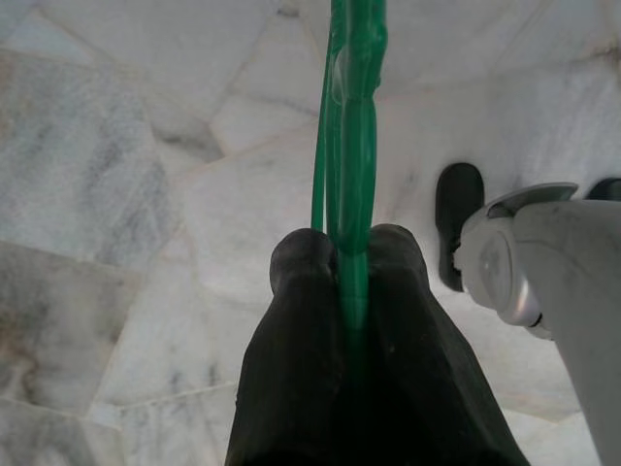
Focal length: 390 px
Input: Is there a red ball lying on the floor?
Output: No, there's no red ball in view.
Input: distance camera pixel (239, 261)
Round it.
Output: 0.66 metres
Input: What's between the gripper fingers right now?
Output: A shiny green strip or tube
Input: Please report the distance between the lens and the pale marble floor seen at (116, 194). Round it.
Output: 0.66 metres
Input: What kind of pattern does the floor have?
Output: It has irregular pale stone pieces with grey veining and blotches.
